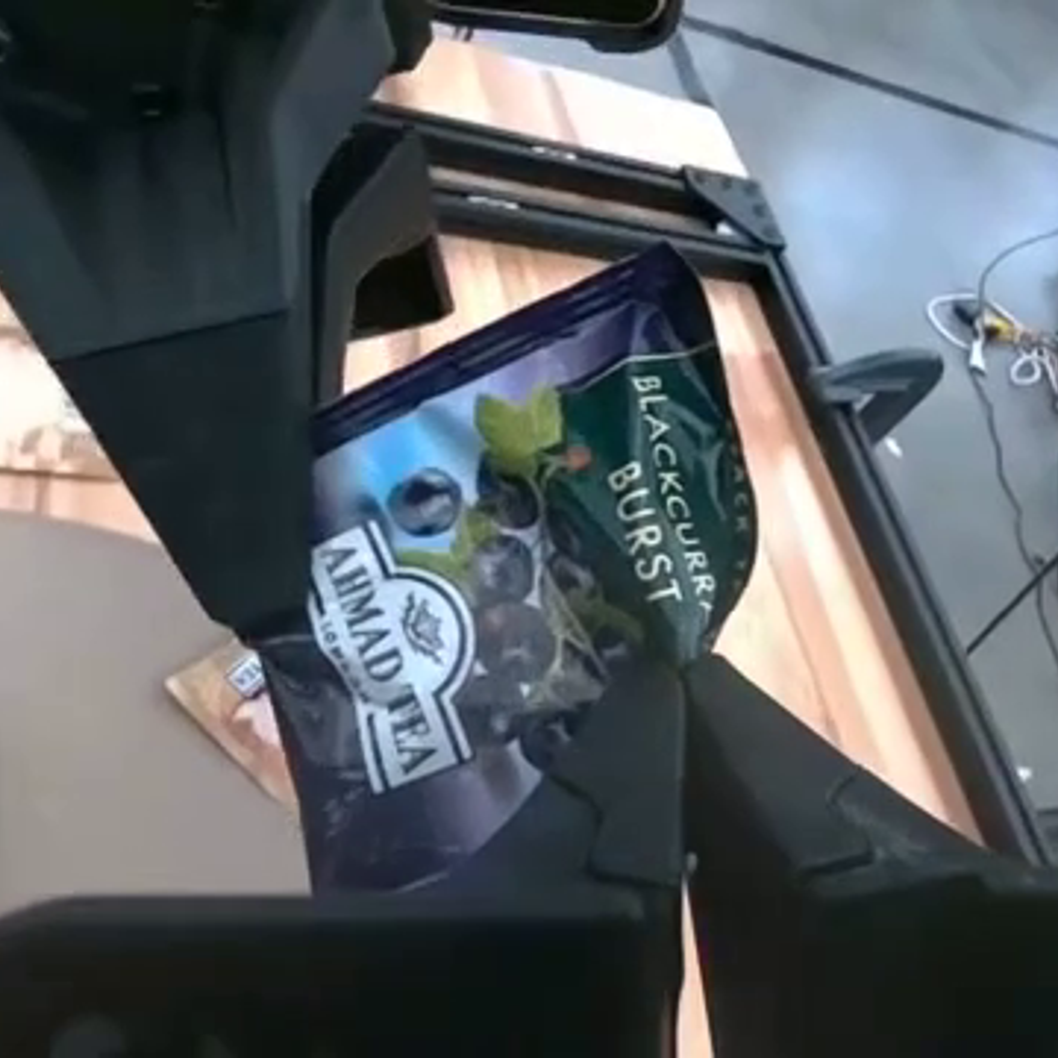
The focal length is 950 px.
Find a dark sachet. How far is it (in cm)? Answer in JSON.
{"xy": [536, 498], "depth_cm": 11.5}
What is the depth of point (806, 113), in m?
2.726
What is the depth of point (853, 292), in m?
2.316
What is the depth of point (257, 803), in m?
0.320
